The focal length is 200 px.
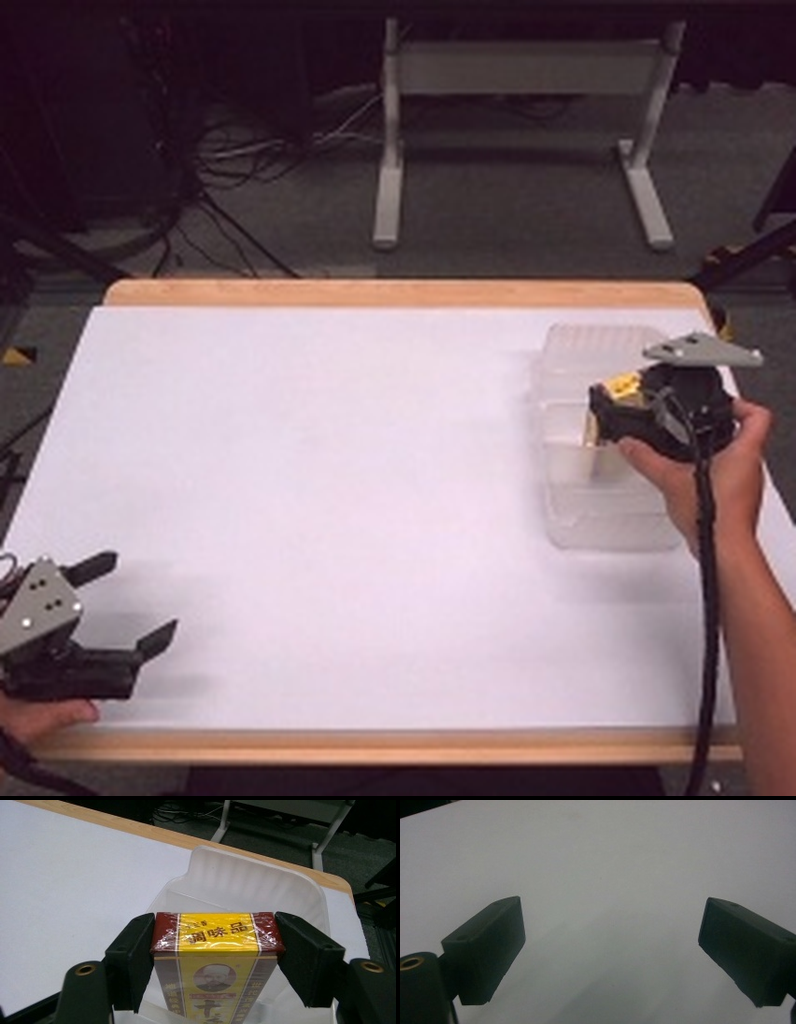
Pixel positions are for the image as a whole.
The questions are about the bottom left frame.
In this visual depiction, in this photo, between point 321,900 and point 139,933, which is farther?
point 321,900

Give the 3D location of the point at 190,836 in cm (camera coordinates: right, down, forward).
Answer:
(-1.5, -14.6, 39.6)

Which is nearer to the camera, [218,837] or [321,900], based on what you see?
[321,900]

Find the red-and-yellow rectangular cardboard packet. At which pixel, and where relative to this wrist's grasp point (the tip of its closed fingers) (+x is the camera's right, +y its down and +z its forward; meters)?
[217, 940], offset (-0.001, 0.005, -0.027)

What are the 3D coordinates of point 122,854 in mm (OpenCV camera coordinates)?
(-120, -92, 325)

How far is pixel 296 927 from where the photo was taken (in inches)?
3.15

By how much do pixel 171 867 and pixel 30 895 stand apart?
0.619ft

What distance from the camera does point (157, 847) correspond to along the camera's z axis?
34.5 cm

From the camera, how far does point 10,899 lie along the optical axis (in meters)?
0.25

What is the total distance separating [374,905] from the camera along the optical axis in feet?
4.13

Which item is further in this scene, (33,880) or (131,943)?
(33,880)

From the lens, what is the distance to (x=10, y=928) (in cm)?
22.5

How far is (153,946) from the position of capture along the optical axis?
8.4cm

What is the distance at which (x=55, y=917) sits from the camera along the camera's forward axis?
9.47 inches

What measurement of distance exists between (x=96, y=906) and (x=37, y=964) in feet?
0.28

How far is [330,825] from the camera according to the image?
4.547 ft

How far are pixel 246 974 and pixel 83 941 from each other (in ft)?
0.66

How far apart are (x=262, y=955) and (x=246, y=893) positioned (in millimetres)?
146
